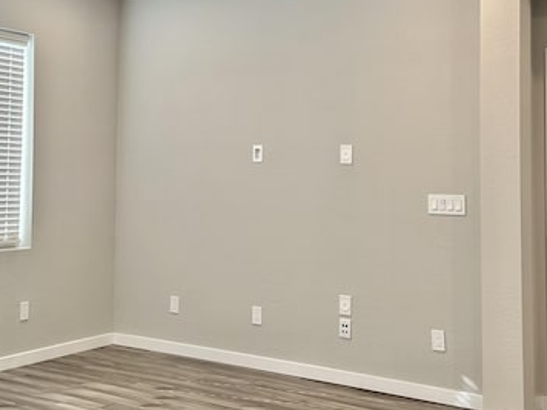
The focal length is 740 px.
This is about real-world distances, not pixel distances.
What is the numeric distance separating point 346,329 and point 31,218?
234 centimetres

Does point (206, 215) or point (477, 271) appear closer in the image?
point (477, 271)

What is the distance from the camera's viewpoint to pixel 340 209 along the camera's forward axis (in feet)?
16.1

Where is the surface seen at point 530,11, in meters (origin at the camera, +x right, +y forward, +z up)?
(1.46, 4.29, 1.10)

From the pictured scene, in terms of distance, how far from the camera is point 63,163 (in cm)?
544

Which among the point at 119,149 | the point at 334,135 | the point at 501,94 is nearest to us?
the point at 501,94

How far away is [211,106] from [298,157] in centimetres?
85

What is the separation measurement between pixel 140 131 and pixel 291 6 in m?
1.58

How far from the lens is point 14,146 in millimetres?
5070

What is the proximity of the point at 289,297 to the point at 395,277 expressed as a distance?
2.57 ft

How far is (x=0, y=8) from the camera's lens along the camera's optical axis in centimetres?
490

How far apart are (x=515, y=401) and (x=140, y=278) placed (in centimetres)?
298

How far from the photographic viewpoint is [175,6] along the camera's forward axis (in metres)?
5.62

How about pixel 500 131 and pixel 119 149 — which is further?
pixel 119 149

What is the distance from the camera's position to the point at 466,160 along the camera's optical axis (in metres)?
4.50

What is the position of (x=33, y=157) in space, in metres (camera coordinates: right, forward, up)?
(-1.72, 5.17, 0.34)

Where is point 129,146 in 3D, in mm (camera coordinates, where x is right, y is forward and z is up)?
(-1154, 5858, 469)

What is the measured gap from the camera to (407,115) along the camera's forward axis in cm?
469

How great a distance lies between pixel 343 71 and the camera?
16.1ft

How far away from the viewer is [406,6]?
4.69 meters

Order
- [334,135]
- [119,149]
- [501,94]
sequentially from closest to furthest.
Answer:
1. [501,94]
2. [334,135]
3. [119,149]

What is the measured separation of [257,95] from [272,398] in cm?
210

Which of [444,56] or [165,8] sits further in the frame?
[165,8]
